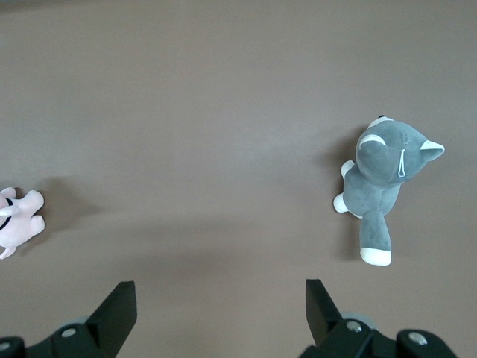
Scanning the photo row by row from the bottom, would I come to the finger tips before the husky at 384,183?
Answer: yes
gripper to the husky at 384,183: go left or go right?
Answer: right
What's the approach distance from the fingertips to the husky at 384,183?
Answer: 34.4 centimetres
